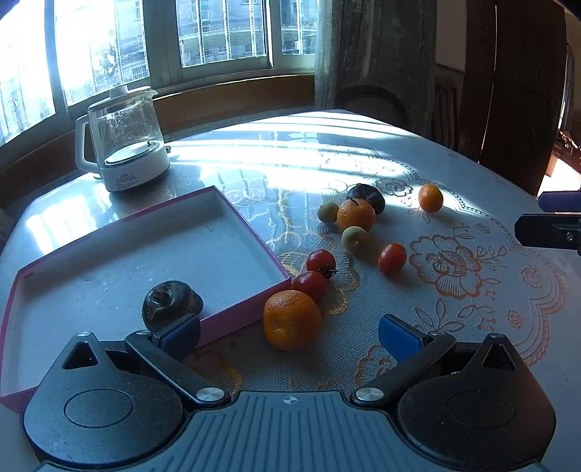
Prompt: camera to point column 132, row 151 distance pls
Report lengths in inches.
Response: 15.3

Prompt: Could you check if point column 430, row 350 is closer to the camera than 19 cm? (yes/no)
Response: Yes

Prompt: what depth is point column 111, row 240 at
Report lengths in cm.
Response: 27.8

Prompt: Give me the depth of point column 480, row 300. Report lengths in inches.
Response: 8.2

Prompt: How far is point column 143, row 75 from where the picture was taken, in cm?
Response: 81.9

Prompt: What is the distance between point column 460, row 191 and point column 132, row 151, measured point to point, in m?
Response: 0.551

